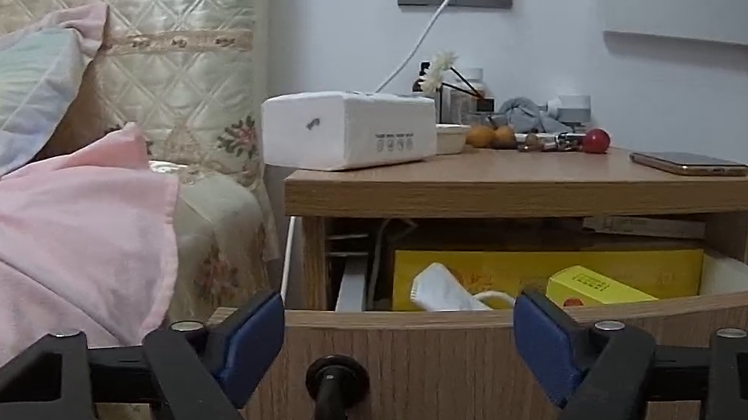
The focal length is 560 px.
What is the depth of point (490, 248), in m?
0.405
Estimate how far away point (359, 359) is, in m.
0.188
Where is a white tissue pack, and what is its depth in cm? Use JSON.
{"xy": [313, 131], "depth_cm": 41.0}
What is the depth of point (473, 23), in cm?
79.4
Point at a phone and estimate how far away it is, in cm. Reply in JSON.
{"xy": [693, 164], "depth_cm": 39.9}
